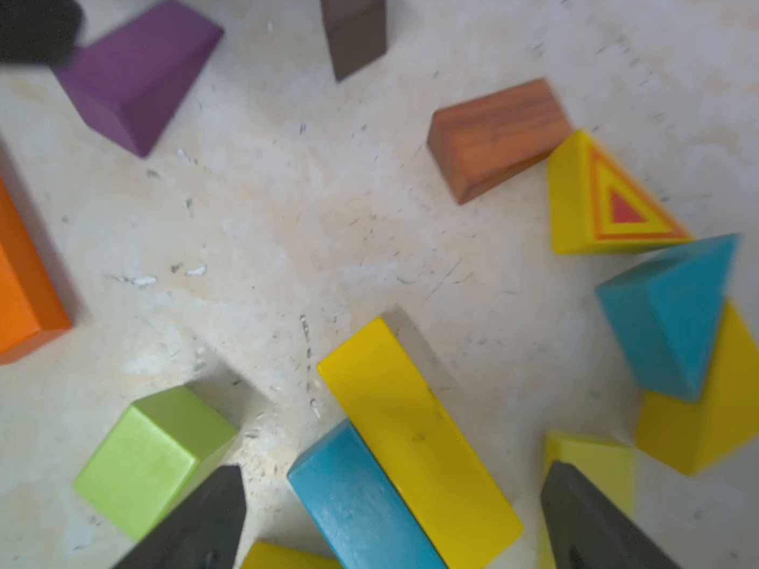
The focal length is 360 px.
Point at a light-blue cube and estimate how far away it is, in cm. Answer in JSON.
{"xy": [374, 534], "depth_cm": 12.6}
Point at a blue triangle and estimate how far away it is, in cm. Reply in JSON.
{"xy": [663, 299], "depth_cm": 12.1}
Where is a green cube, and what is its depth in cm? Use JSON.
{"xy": [166, 444], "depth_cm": 11.3}
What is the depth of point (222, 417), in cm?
14.3
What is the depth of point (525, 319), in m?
0.148
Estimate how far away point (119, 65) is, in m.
0.135
